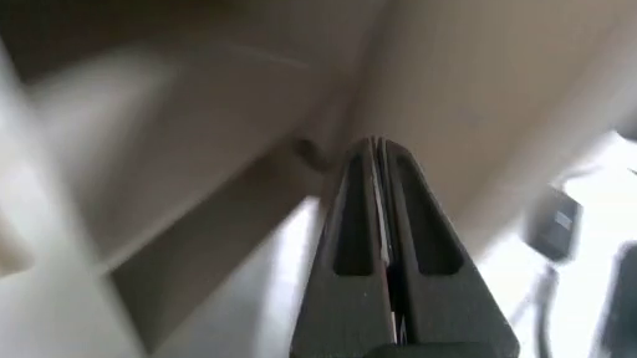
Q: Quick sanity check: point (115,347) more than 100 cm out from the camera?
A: no
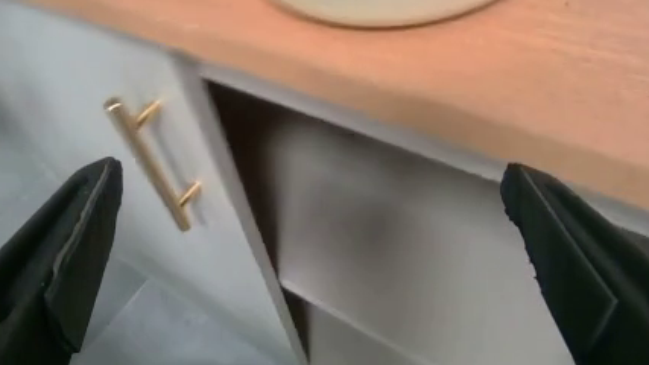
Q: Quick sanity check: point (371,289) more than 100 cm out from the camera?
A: no
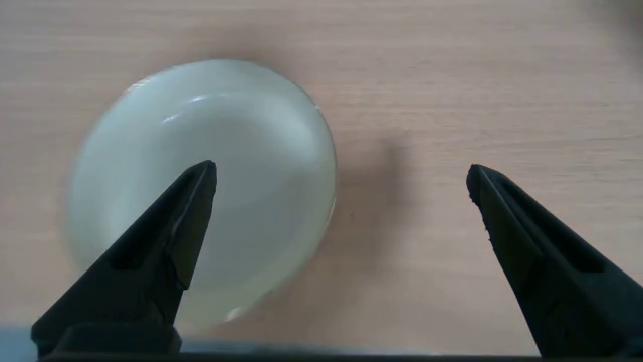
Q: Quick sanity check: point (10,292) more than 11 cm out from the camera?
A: yes
